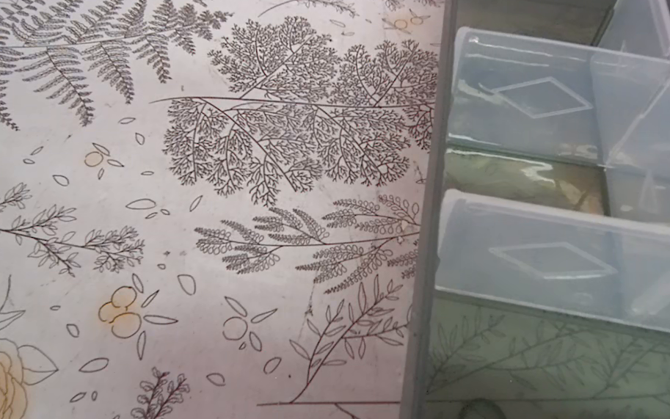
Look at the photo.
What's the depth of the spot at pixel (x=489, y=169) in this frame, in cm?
about 20 cm
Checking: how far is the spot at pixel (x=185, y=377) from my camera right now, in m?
about 0.17 m
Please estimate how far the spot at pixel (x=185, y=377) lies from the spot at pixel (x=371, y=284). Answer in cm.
about 7 cm
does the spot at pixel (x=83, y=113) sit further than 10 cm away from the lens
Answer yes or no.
yes
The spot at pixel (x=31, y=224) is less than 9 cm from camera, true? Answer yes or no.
no
